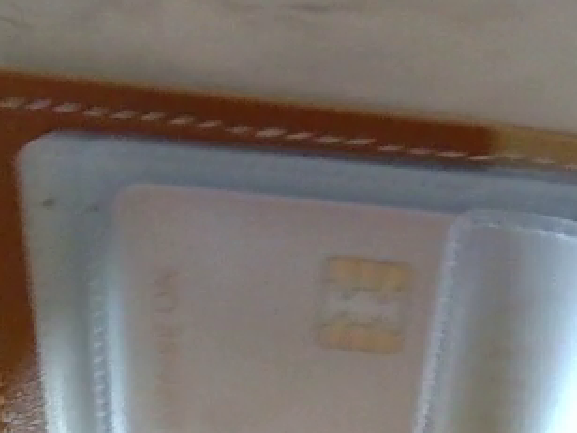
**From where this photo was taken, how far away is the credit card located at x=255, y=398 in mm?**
Approx. 91 mm.

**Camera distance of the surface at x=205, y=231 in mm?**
Approx. 84 mm.

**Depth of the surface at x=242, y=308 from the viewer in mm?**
Approx. 87 mm.

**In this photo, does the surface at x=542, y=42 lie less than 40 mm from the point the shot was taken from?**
Nope.

